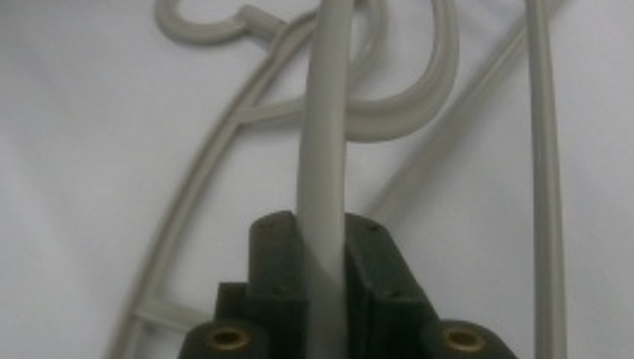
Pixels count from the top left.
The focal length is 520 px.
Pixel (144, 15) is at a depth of 0.30 metres.
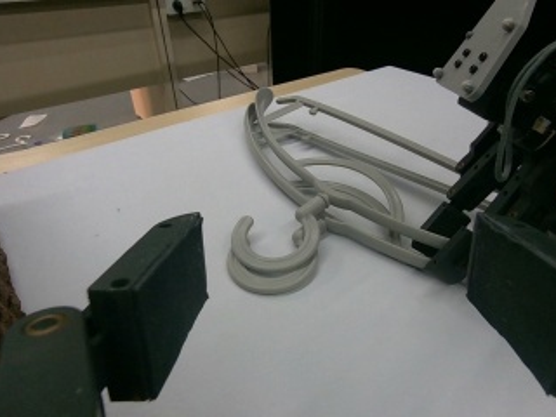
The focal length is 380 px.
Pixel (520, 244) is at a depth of 0.08 metres.
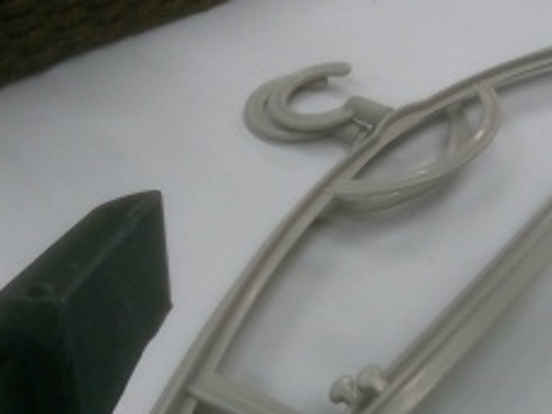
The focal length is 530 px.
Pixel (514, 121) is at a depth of 0.29 metres.
